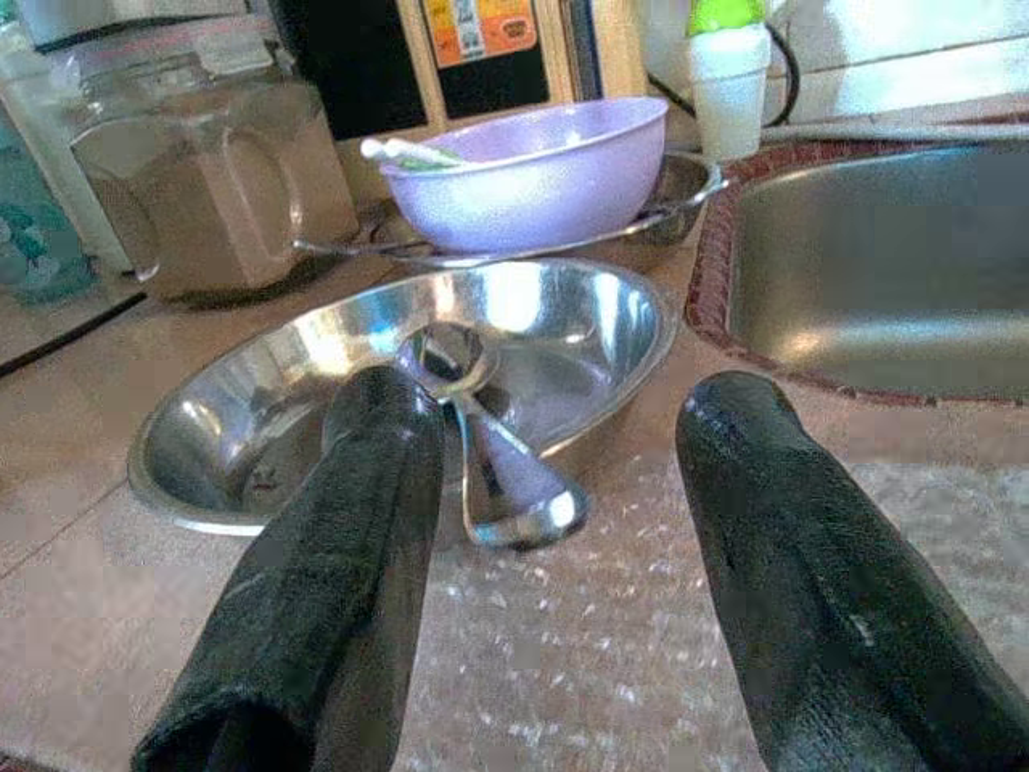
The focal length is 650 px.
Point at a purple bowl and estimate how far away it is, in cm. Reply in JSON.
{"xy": [531, 169], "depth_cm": 26.5}
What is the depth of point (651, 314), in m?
0.188
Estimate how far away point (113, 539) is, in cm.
19.8
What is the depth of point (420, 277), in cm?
26.5
